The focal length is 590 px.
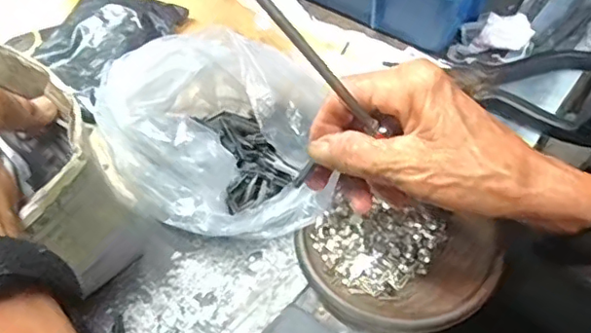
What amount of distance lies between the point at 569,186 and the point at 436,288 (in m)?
0.095

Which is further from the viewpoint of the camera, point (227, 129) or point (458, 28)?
point (458, 28)

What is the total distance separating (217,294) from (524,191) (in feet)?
0.565

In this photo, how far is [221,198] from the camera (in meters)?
0.336

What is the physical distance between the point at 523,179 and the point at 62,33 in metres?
0.354

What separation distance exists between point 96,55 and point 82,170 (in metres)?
0.182

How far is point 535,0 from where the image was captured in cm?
47.7

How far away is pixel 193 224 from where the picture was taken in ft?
1.076

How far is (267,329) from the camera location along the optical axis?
12.08 inches

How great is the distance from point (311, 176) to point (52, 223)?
5.09 inches

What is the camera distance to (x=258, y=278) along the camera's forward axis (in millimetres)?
338

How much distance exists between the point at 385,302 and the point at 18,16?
381mm

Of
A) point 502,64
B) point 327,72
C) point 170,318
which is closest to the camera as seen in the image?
point 327,72

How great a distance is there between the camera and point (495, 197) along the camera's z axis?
10.28 inches

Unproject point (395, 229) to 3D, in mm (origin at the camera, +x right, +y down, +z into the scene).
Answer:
(58, 36, 342)

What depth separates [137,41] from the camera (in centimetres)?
43.8

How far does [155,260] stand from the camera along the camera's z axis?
1.140 feet

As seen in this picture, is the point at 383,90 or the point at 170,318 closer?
the point at 383,90

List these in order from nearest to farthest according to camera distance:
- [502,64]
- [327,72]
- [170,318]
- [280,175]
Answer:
[327,72] → [170,318] → [280,175] → [502,64]

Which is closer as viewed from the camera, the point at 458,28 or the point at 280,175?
the point at 280,175

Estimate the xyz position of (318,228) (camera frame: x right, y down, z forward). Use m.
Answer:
(0.013, 0.036, 0.341)

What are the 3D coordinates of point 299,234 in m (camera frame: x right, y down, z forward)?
(0.002, 0.039, 0.337)

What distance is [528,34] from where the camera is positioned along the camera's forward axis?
431 millimetres
